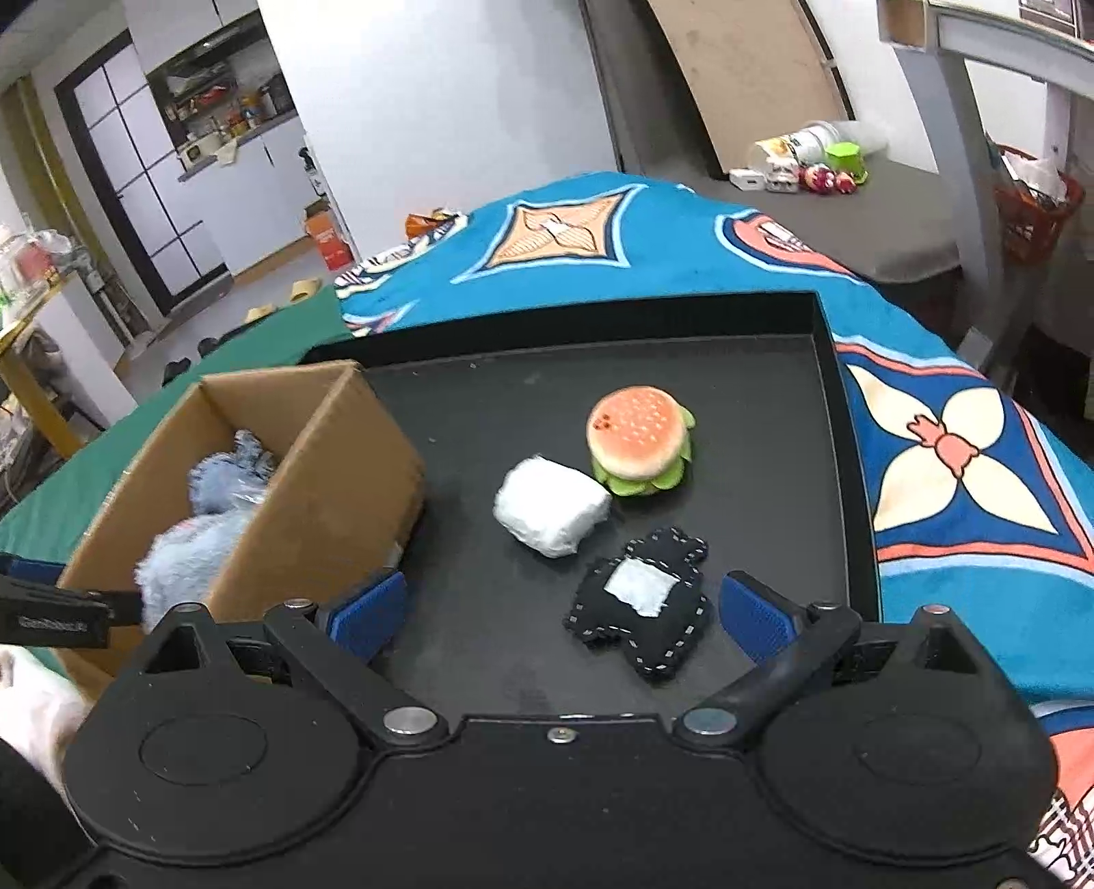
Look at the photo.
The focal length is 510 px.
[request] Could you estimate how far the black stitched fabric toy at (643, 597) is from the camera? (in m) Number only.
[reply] 0.195
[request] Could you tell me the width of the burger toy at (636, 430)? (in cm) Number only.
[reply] 4.9
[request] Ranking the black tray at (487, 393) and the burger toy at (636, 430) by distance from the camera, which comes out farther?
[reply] black tray
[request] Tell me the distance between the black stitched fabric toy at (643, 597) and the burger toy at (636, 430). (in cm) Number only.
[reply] 8.1
